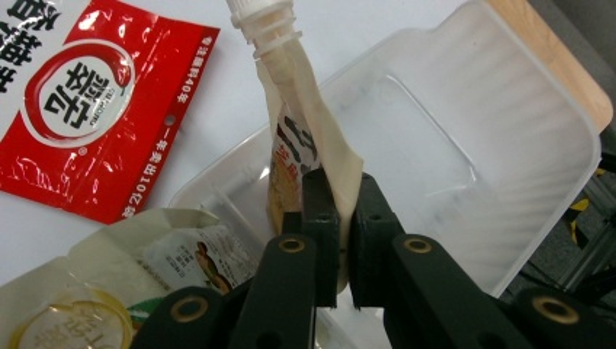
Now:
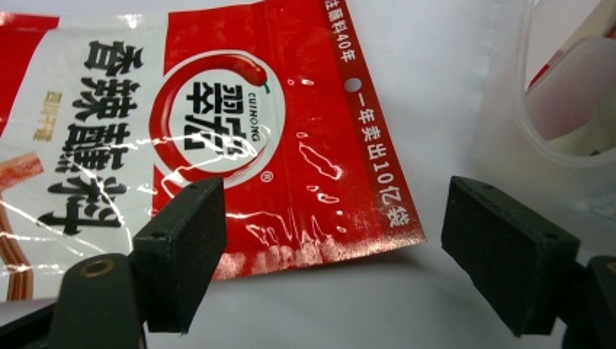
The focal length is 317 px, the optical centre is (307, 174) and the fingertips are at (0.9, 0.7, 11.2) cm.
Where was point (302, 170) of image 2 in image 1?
[103, 158]
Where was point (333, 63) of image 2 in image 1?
[171, 97]
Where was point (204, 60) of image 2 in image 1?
[97, 46]
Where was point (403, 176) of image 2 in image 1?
[150, 191]
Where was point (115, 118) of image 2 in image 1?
[10, 63]
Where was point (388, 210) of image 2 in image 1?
[128, 206]
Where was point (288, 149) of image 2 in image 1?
[106, 141]
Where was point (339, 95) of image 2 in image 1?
[158, 122]
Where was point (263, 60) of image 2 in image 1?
[135, 69]
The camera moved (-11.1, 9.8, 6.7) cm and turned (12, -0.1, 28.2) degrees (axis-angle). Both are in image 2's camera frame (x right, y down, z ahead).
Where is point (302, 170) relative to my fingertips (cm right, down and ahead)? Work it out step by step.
In image 1: (103, 158)
Lens distortion: small
Without the rotation = (103, 158) rotated by (-12, 0.1, -28.2) degrees = (128, 326)
Shift in x = 128 - 302 = -174 px
Pixels from centre = 128 - 307 = -179 px
Depth = (focal length × move right - pixels from centre × move ahead) / shift = (317 × (-11.1) - (-179) × 6.7) / (-174) = (-3518.7 - (-1199.3)) / (-174) = -2319.4 / (-174) = 13.3 cm
Right of the camera = (x - centre x) × depth / focal length = (302 - 307) × 13.3 / 317 = -0.2 cm
Down from the camera = (y - centre y) × depth / focal length = (170 - 174) × 13.3 / 317 = -0.2 cm
From the fingertips = (right, down, depth) - fingertips = (-0.2, -0.2, 13.3) - (0.9, 0.7, 11.2) = (-1.1, -0.9, 2.1) cm
Between the fingers? no
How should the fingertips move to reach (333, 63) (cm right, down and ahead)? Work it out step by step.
In image 1: (171, 97)
Lens distortion: small
Without the rotation = (171, 97) rotated by (-12, 0.1, -28.2) degrees = (168, 234)
Shift in y = 234 - 63 = 171 px
Pixels from centre = 234 - 174 = 60 px
Depth = (focal length × move down - pixels from centre × move ahead) / shift = (317 × 9.8 - 60 × 6.7) / 171 = (3106.6 - 402) / 171 = 2704.6 / 171 = 15.8 cm
Right of the camera = (x - centre x) × depth / focal length = (333 - 307) × 15.8 / 317 = 1.3 cm
Down from the camera = (y - centre y) × depth / focal length = (63 - 174) × 15.8 / 317 = -5.5 cm
From the fingertips = (right, down, depth) - fingertips = (1.3, -5.5, 15.8) - (0.9, 0.7, 11.2) = (0.4, -6.2, 4.6) cm
Between the fingers? no
